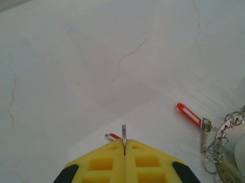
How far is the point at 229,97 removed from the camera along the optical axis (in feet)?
0.82

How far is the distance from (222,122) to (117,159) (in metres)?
0.23

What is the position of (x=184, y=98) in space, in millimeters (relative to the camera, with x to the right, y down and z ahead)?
(104, 12, 255)

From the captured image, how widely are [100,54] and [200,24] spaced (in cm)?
22.2

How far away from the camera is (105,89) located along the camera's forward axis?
0.886 ft

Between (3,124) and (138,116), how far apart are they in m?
0.23

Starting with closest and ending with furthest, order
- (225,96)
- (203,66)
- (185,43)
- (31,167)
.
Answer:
(31,167) < (225,96) < (203,66) < (185,43)

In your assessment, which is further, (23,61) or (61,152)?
(23,61)

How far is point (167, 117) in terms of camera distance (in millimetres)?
243

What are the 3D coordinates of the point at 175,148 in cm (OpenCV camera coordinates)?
(7.9, 8.6, 22.3)

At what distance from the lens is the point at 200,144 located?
0.732 ft

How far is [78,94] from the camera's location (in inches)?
10.59

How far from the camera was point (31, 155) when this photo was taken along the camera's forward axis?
0.23 m

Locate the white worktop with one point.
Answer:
(76, 76)

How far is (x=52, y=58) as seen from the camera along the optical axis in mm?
305

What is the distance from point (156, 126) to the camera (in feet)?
0.78

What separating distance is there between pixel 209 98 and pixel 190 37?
5.37 inches

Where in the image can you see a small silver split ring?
[123, 133]

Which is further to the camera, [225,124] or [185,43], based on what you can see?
[185,43]
